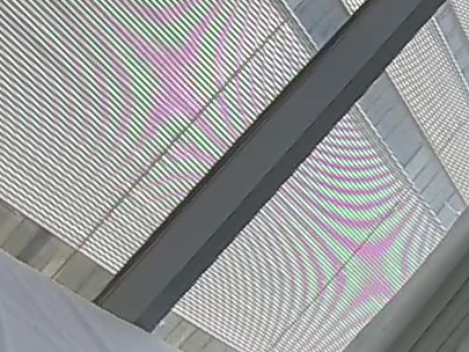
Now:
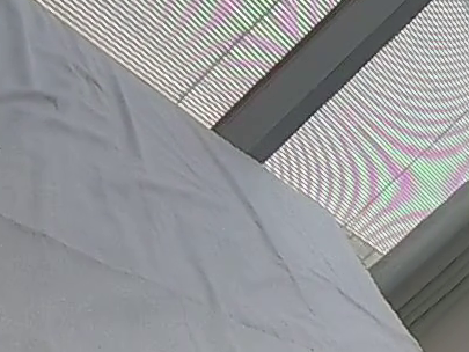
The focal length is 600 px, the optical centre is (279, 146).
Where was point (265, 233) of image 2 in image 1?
out of view
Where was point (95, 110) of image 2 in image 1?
out of view
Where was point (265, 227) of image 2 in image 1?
out of view
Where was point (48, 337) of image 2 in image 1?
out of view
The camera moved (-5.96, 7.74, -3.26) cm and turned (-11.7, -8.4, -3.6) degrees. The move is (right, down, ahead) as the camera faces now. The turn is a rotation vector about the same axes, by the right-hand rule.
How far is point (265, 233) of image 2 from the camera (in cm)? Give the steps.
In image 1: out of view, so can't triangulate
Depth: about 110.0 cm
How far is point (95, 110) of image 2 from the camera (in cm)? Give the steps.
In image 1: out of view, so can't triangulate
Depth: about 89.1 cm
